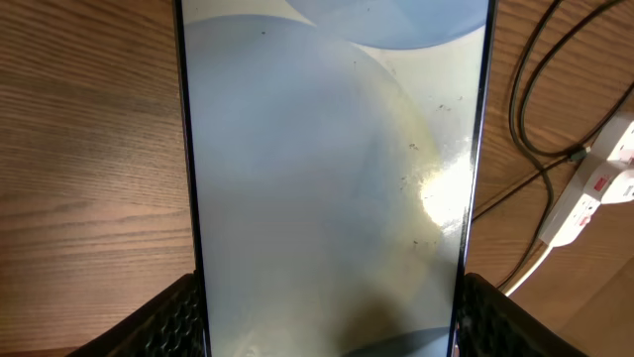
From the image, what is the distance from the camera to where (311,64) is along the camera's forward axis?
0.077 metres

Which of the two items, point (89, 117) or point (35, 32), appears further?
point (89, 117)

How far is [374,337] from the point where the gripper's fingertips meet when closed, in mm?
24

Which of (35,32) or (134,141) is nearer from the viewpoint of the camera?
(35,32)

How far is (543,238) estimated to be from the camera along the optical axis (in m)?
0.490

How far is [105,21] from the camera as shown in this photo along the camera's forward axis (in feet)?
0.636

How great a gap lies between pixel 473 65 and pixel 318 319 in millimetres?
81

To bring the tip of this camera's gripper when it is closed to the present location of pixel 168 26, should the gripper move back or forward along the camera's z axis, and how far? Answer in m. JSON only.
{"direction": "forward", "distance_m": 0.110}

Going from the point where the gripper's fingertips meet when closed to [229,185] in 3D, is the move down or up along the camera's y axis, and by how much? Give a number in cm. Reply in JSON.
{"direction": "up", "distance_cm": 3.2}

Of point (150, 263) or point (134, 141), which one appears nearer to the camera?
point (134, 141)

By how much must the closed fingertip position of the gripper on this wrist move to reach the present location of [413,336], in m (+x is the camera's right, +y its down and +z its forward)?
(0.030, 0.014, 0.002)

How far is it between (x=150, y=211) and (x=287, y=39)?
0.245m

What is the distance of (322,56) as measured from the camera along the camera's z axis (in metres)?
0.076

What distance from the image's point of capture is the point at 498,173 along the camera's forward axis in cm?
38.9

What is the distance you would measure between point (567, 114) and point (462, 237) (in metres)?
0.389

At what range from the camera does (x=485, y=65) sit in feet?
0.258

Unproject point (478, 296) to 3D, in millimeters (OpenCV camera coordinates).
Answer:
(40, 29, 80)

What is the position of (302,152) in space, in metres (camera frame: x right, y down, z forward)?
(-0.004, -0.007, 0.082)

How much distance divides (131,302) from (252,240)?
303mm

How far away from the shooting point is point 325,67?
0.252 ft

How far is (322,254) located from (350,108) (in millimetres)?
40

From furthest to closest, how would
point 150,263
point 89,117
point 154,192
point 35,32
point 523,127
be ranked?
1. point 523,127
2. point 150,263
3. point 154,192
4. point 89,117
5. point 35,32

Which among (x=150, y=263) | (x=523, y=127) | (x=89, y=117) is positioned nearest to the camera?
(x=89, y=117)

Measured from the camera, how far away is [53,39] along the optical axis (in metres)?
0.190

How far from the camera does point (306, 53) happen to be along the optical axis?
0.076 m

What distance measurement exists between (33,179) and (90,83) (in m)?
0.086

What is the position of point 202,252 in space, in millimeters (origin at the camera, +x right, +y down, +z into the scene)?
(-32, 20, 88)
